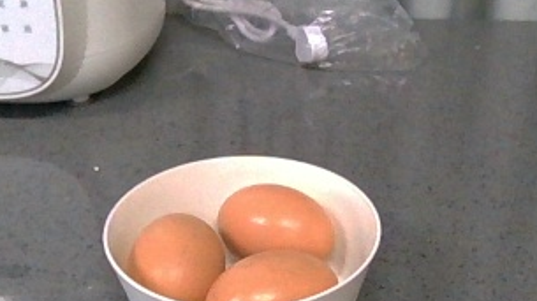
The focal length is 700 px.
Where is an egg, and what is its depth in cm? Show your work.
Pixel: (268, 278)
Endpoints: (208, 292), (326, 265)
Span in pixels = √((326 - 208)² + (292 - 265)²) = 121 px
True span ≈ 5.0 cm
Depth = focal length × true span / span in pixels = 700 × 5.0 / 121 = 28.9 cm
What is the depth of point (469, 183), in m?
0.42
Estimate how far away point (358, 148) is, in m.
0.47
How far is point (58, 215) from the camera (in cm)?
39.7
